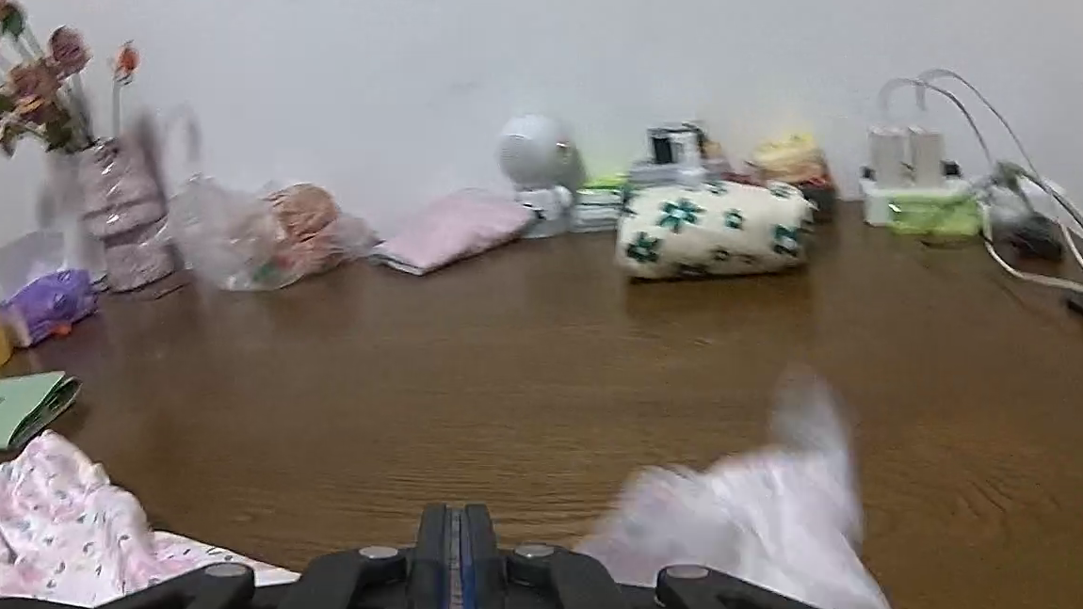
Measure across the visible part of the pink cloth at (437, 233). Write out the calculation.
Physical size: about 17.0 cm
Endpoints: (372, 258), (517, 203)
Size in the image = sqrt((517 - 372)^2 + (258 - 203)^2) = 155 px
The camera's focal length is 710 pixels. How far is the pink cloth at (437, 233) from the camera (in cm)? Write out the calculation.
Distance = focal length * physical size / size in the image = 710 * 17.0 / 155 = 77.9 cm
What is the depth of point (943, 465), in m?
0.250
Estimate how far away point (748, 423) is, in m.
0.324
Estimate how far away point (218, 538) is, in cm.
33.0
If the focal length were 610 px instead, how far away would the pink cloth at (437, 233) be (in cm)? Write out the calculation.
Distance = focal length * physical size / size in the image = 610 * 17.0 / 155 = 66.9 cm
